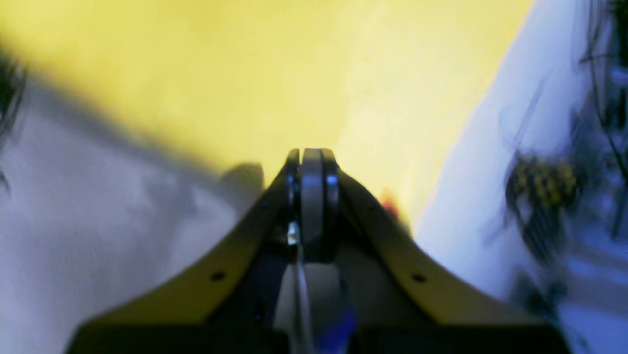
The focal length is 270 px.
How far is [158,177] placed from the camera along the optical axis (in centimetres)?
15.9

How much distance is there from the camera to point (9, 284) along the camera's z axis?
0.443 ft

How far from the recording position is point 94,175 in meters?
0.142

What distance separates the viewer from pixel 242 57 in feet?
0.539

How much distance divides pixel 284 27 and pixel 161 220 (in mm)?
145

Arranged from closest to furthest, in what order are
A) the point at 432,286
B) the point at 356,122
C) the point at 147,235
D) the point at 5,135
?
the point at 432,286, the point at 5,135, the point at 147,235, the point at 356,122

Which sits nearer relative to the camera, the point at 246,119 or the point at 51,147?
the point at 51,147

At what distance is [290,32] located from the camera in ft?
0.578

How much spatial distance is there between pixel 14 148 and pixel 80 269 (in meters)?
0.072

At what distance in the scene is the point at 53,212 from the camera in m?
0.137

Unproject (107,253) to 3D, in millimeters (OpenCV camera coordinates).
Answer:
(-122, 45, 157)

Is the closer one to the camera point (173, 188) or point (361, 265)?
point (361, 265)

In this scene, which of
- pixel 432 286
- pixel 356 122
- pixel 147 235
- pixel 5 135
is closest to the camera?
pixel 432 286

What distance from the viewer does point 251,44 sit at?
0.541ft

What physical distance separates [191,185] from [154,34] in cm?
8.5

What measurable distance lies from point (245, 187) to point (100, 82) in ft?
0.324

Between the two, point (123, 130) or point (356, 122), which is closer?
point (123, 130)

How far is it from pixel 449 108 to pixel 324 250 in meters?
0.274

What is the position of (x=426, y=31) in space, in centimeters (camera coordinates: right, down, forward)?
(10.3, -13.4, 24.7)

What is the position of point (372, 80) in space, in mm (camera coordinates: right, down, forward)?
(49, -82, 229)

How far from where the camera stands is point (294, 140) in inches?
8.01

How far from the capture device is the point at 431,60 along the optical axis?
0.263m
